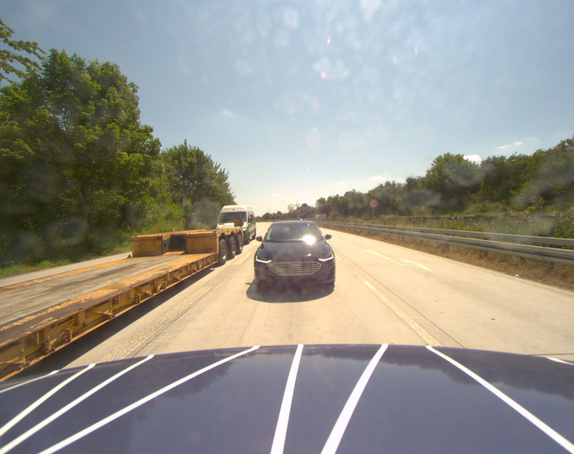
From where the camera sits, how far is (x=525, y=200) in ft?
74.7

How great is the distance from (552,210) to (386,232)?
1664 centimetres

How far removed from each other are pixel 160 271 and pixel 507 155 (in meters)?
35.1

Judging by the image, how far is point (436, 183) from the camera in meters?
36.3

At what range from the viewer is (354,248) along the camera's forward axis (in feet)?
40.9

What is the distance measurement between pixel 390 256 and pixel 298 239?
15.7ft

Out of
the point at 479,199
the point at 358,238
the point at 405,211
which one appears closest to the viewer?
the point at 358,238

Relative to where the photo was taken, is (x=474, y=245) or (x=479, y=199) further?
(x=479, y=199)

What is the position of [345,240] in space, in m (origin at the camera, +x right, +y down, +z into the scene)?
(4.10, 0.89, 17.03)

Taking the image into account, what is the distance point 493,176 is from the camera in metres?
29.2

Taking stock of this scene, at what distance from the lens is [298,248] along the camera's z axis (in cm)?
587

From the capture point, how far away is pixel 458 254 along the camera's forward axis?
28.6 feet

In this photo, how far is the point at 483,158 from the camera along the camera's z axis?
97.9 ft

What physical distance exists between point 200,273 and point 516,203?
100 ft

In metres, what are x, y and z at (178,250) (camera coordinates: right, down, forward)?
(-3.63, 0.78, 8.66)

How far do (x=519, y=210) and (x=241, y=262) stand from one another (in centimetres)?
2729

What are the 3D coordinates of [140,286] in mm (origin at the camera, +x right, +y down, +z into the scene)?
(-2675, 1076, 4766)

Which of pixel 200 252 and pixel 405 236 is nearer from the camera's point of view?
pixel 200 252

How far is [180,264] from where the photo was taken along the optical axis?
6894 millimetres

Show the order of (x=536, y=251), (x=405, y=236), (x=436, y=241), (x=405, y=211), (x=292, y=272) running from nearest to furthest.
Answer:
(x=292, y=272) < (x=536, y=251) < (x=436, y=241) < (x=405, y=236) < (x=405, y=211)

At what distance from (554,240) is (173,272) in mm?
9439

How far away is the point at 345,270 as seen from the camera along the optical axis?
7739 mm

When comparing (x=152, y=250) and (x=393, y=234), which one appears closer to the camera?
(x=152, y=250)
